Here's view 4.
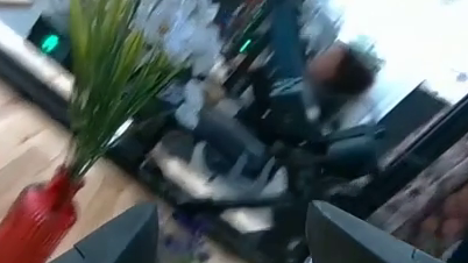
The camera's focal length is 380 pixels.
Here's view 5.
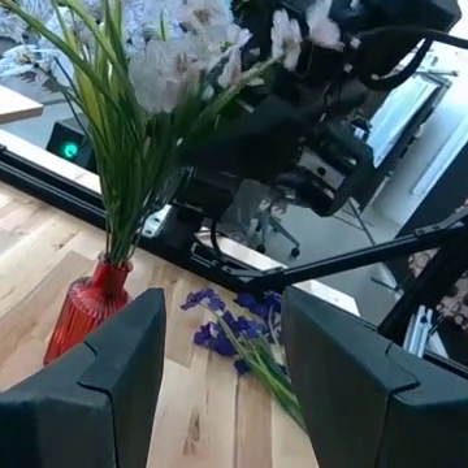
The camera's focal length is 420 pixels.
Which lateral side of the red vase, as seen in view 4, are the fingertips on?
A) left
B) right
B

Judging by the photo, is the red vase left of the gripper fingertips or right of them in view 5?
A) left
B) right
A

